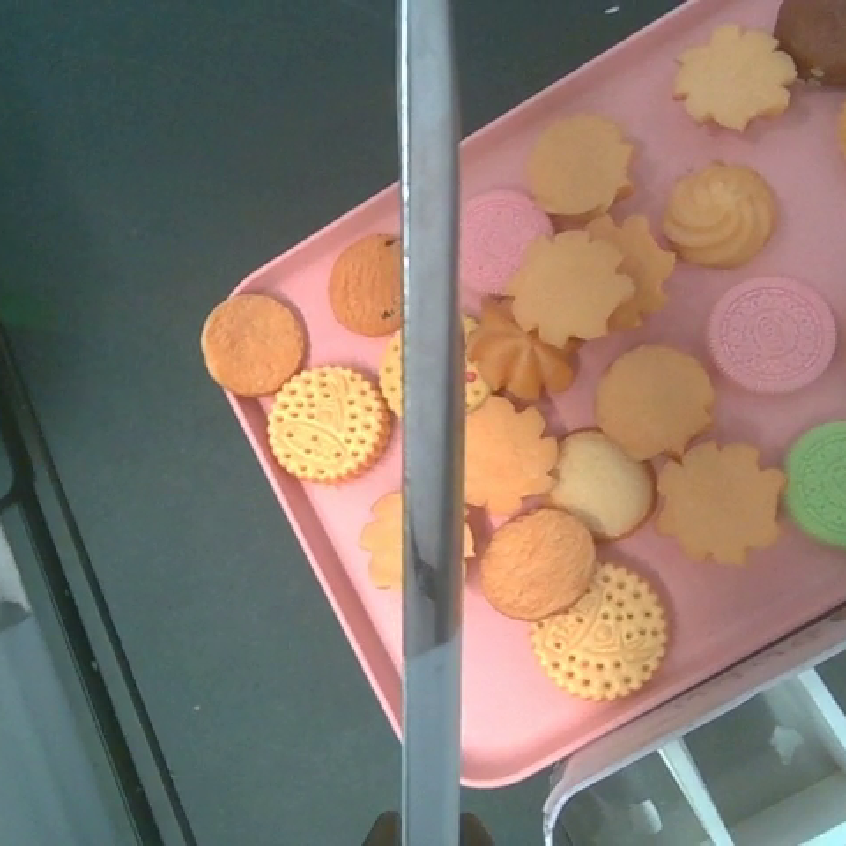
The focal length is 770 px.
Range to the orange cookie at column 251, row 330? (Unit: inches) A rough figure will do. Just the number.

12

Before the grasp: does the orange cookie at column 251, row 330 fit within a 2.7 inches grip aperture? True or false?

true

